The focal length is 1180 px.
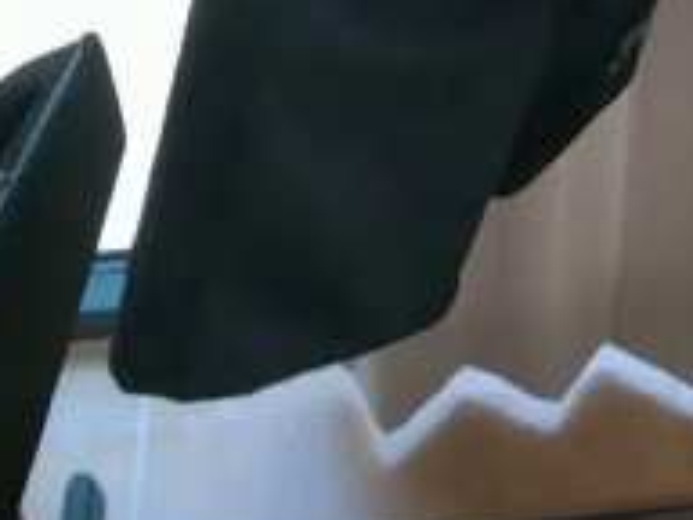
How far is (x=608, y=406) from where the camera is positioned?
151.1cm

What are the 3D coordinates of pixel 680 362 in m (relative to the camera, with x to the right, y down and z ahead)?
(0.412, 0.127, 1.450)

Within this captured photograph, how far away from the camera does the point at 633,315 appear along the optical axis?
1.426m

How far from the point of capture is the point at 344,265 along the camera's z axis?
65.2 cm

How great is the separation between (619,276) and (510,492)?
290 millimetres

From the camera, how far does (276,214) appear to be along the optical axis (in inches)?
22.91

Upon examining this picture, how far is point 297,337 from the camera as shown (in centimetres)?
64.9

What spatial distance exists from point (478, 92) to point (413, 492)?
864 millimetres

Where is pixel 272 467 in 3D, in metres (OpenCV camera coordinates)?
(-0.087, 0.248, 1.491)

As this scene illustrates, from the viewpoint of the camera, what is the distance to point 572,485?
1.435 m

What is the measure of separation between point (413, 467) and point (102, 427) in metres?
0.394

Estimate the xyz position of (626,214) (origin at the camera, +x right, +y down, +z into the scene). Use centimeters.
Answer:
(31.3, -5.1, 130.6)

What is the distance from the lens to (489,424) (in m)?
1.508

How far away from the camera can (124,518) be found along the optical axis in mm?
1461

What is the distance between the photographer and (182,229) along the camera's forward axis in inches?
22.21
